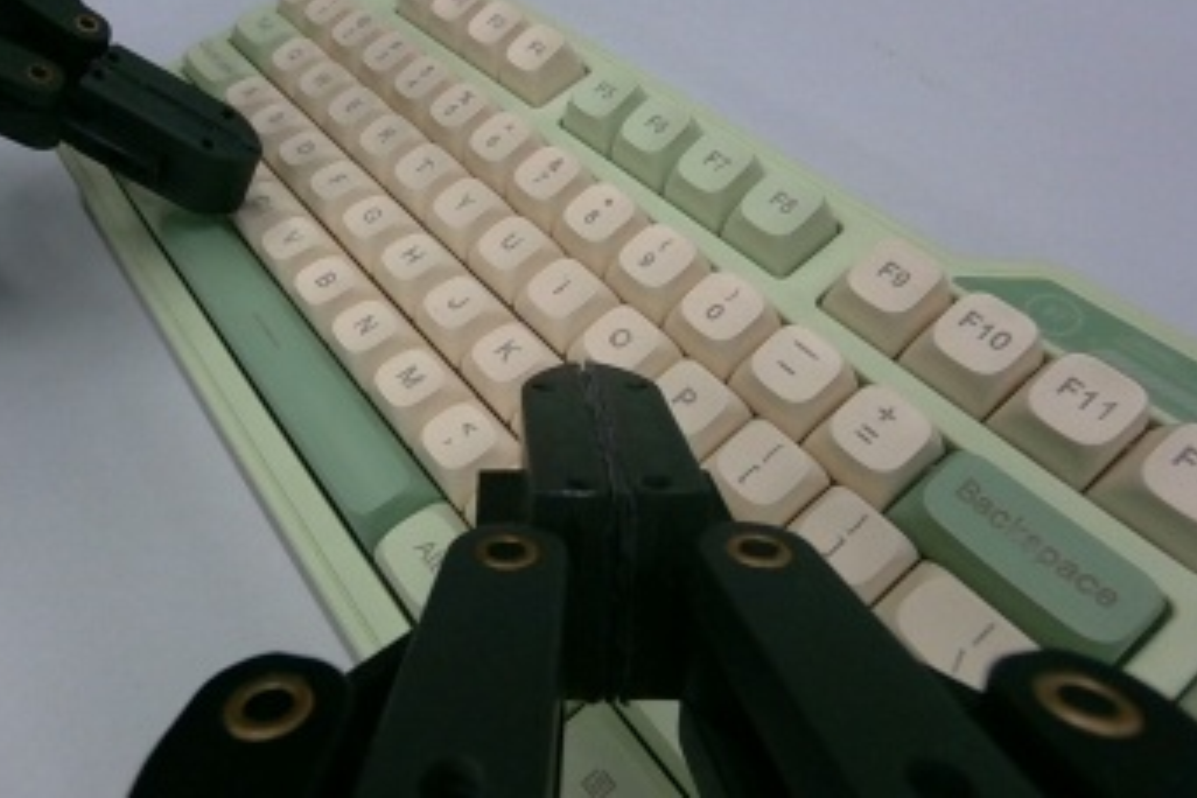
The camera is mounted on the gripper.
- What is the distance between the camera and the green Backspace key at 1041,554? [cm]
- 11.8 cm
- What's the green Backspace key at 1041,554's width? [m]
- 0.018 m
